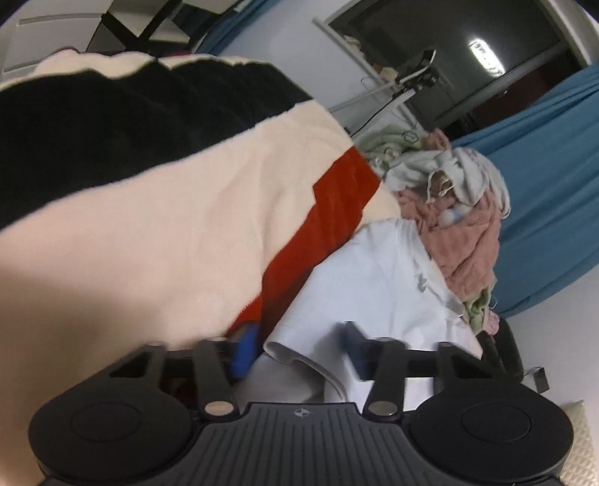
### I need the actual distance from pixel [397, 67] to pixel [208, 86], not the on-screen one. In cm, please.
155.4 cm.

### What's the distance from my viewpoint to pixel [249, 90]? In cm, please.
25.4 cm.

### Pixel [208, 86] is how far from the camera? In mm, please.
190 mm.

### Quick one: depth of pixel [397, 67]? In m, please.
1.244 m.

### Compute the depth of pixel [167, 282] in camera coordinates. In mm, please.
121 mm.

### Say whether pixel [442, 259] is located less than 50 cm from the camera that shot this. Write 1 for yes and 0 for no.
0

